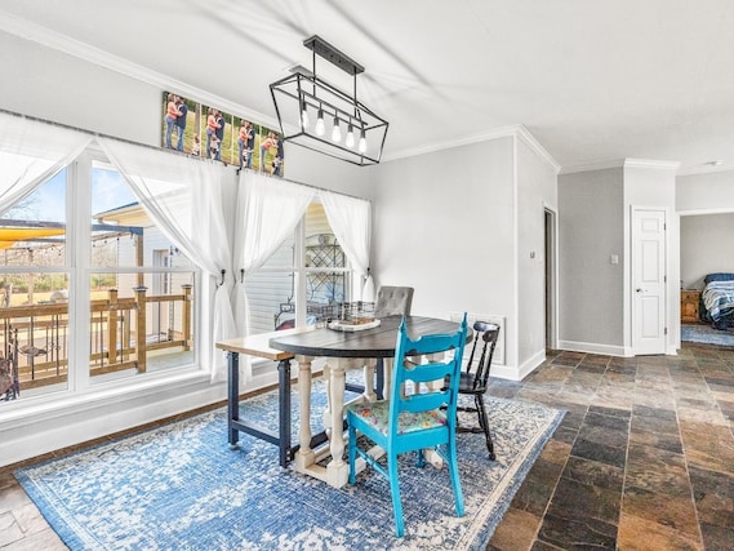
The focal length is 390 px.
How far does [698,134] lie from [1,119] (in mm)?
6157

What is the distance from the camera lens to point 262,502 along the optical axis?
6.63 ft

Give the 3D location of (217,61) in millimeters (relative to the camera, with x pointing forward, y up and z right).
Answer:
(2837, 1558, -1087)

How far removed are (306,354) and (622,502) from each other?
1831 mm

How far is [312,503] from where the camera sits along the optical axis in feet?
6.56

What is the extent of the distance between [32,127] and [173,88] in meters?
1.05

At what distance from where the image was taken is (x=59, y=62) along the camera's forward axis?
2.60 meters

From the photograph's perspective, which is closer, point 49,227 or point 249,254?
point 49,227

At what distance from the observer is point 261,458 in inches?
98.0

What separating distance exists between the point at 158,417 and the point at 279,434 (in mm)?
1365

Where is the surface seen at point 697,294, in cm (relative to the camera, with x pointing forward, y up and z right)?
(810, -41, 708)

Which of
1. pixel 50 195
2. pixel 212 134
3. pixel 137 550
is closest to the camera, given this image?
pixel 137 550

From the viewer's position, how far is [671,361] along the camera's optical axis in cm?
494

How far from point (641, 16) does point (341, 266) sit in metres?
3.77

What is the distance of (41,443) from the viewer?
2.56m

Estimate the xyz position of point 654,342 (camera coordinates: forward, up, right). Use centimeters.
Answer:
(531, -94, 403)

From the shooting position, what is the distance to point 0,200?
7.64 ft

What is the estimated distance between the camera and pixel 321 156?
15.0ft

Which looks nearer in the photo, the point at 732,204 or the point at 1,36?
the point at 1,36

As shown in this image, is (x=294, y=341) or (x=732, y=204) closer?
(x=294, y=341)

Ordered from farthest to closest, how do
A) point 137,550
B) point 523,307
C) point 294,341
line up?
point 523,307 → point 294,341 → point 137,550

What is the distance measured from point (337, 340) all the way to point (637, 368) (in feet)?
14.0

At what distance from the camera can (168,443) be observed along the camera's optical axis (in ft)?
8.87
